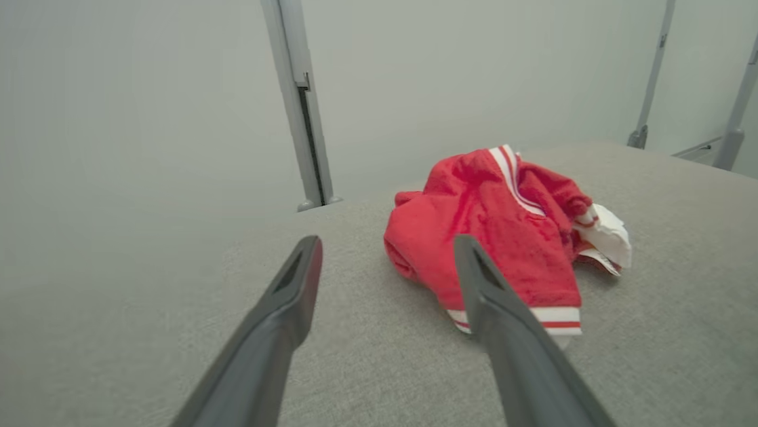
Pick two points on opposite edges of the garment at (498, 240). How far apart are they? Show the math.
Real span ~ 15.1 cm
Opposite edges: (426, 183), (580, 306)
Apparent span = sqrt((580 - 426)**2 + (306 - 183)**2) = 197 px
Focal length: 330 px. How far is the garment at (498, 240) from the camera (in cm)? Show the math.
Distance from the camera = focal length * real span / apparent span = 330 * 15.1 / 197 = 25.3 cm
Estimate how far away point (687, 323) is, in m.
0.221
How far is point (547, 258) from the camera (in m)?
0.203
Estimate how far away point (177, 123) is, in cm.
57.2
